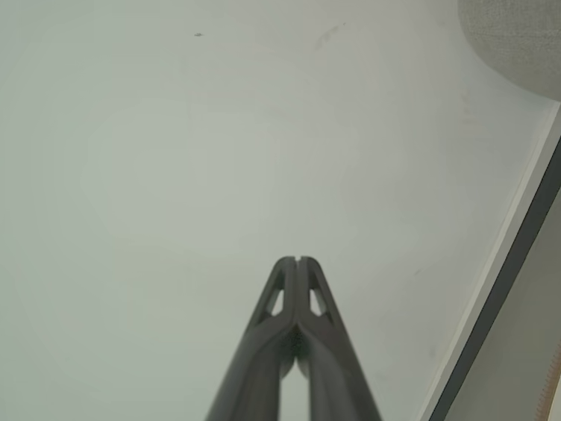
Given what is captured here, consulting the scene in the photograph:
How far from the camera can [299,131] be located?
0.55 metres

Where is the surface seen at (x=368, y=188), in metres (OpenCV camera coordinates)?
(0.140, -0.036, 0.584)

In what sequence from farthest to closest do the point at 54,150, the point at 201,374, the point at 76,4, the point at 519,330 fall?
the point at 201,374 → the point at 519,330 → the point at 54,150 → the point at 76,4

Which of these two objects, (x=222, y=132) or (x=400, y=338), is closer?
(x=222, y=132)

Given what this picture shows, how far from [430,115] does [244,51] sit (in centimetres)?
28.3

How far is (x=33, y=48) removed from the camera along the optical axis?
1.629 feet

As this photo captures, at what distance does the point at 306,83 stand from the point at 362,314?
0.43 m

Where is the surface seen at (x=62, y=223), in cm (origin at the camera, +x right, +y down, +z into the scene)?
(-35.3, 2.2, 59.4)

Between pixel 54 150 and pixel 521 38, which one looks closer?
pixel 521 38

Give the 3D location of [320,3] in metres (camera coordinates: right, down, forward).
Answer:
(0.051, -0.267, 0.485)

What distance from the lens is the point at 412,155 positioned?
565mm

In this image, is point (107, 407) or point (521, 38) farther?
point (107, 407)

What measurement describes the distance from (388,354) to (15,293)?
720mm

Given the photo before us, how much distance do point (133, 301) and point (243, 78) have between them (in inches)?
17.06

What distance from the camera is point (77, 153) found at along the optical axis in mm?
552

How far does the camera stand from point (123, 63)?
507 mm

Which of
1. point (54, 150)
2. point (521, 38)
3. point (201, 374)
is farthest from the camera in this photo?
point (201, 374)

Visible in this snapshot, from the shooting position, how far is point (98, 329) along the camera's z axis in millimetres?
681

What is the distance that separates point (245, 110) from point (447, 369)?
673 millimetres

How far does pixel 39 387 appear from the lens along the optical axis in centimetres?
73.2

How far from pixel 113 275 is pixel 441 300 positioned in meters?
0.61

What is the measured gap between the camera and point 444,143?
559mm

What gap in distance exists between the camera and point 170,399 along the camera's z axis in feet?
2.50
